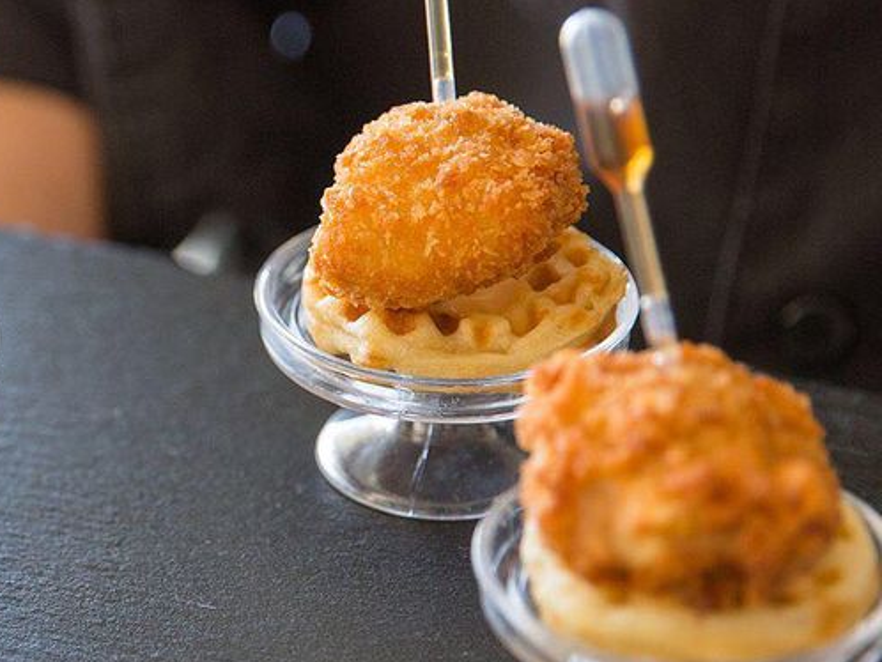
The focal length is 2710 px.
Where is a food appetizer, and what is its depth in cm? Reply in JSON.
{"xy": [456, 245], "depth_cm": 47.2}
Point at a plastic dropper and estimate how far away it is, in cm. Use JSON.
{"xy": [618, 147], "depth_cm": 41.3}
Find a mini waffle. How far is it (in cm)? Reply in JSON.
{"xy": [709, 629], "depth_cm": 40.0}
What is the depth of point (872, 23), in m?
0.598
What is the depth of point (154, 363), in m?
0.555
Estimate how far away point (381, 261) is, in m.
0.474
